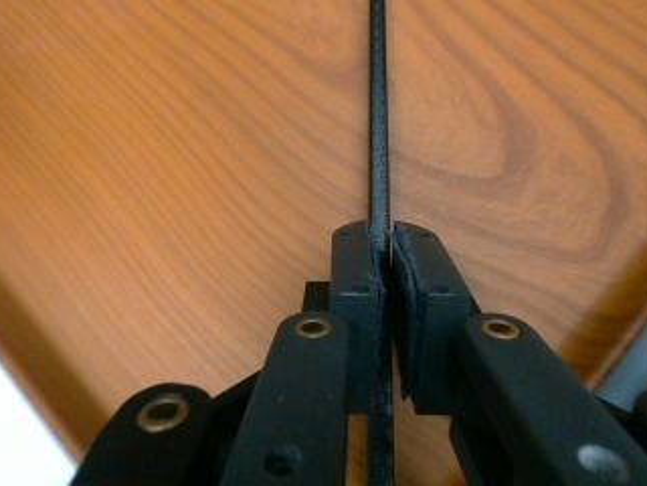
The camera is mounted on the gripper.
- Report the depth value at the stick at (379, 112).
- About 4.9 inches.
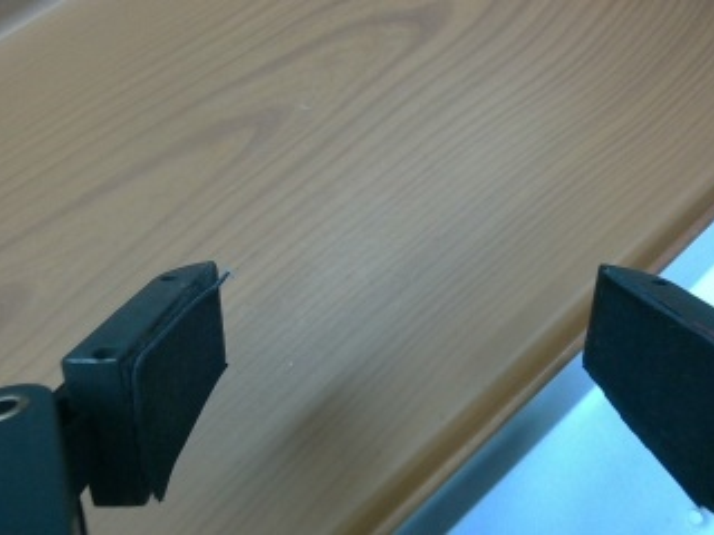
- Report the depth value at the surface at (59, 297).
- About 5.9 inches.
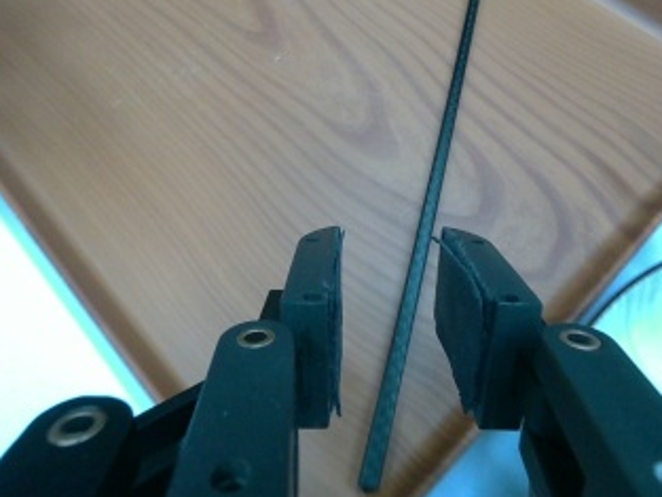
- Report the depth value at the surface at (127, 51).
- About 8.1 inches.
